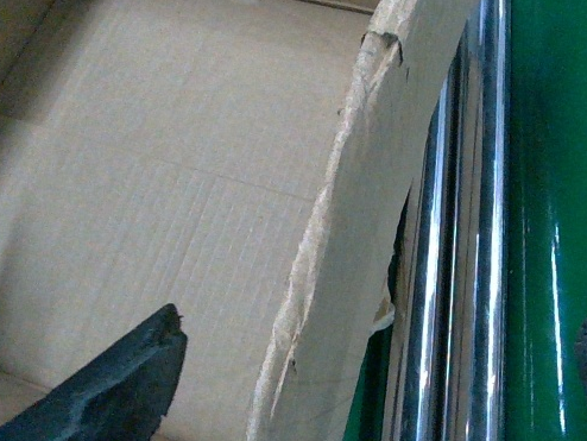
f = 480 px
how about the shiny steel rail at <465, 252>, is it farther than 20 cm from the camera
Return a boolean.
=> true
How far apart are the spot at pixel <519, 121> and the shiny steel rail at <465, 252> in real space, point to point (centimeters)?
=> around 10.1 cm
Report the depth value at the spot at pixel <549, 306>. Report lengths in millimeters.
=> around 262 mm
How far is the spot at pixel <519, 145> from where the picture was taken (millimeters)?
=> around 299 mm
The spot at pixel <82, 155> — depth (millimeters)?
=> around 335 mm
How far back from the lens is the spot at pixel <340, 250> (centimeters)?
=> around 10.4 cm
